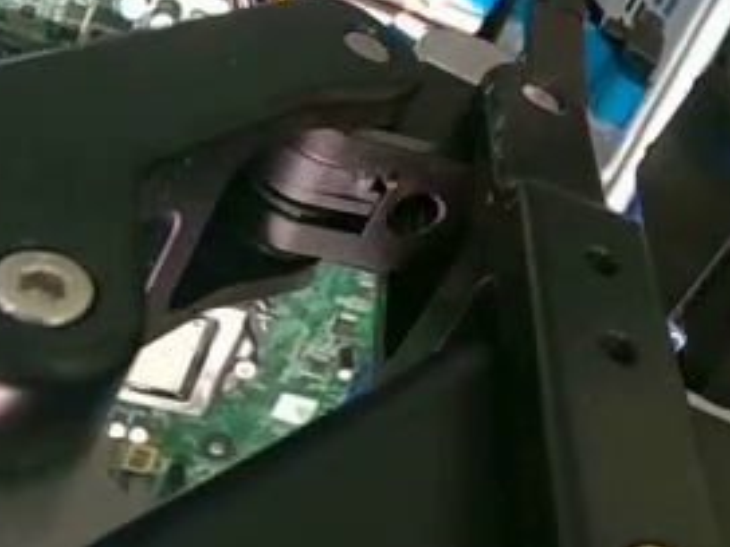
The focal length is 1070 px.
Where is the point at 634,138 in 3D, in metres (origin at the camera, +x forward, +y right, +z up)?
(0.202, 0.053, 0.026)

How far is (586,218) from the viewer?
0.097 meters

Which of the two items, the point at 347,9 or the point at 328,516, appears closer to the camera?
the point at 328,516

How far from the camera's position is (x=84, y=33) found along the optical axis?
1.028 ft

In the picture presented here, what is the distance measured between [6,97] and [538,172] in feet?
0.163

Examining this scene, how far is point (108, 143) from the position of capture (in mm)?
88

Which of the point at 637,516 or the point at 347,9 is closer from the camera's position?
the point at 637,516

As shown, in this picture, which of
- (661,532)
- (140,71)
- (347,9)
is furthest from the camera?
(347,9)

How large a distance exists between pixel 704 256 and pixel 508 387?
5.5 cm

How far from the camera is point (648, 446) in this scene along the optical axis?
7.5cm

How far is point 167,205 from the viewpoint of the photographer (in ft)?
0.303

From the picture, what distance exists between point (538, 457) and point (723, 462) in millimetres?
23

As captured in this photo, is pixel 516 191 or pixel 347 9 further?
pixel 347 9

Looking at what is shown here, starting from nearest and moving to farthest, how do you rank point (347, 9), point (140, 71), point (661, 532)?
point (661, 532) → point (140, 71) → point (347, 9)

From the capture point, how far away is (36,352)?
70 mm

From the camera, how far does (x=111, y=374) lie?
0.073 meters

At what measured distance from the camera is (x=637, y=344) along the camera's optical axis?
84mm

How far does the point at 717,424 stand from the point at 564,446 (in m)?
0.025

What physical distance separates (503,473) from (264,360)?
0.305m

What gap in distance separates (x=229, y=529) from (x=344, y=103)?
51 millimetres

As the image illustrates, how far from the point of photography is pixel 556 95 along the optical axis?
12.3cm

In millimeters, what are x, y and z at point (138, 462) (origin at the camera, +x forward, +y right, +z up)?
(397, -76, -64)

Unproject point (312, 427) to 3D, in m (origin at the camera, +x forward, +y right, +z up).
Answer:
(0.078, -0.003, -0.011)
